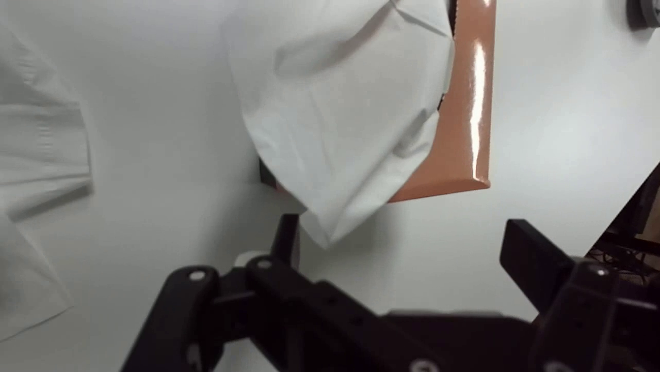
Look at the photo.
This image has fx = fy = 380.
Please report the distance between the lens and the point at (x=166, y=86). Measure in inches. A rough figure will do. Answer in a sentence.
From the look of it, the point at (x=166, y=86) is 10 inches from the camera.
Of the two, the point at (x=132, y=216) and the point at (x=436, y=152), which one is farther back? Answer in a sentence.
Of the point at (x=132, y=216) and the point at (x=436, y=152), the more distant from the viewpoint is the point at (x=132, y=216).
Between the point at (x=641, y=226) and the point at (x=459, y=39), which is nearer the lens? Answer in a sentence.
Looking at the point at (x=459, y=39) and the point at (x=641, y=226), the camera sits closer to the point at (x=459, y=39).
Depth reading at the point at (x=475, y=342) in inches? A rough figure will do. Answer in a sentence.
In this image, the depth of the point at (x=475, y=342) is roughly 3 inches.
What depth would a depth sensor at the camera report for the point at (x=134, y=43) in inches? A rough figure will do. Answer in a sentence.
From the lens, the point at (x=134, y=43) is about 10 inches away.
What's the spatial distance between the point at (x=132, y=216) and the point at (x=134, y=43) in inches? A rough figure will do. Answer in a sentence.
Going straight from the point at (x=132, y=216) to the point at (x=134, y=43) covers 5 inches.
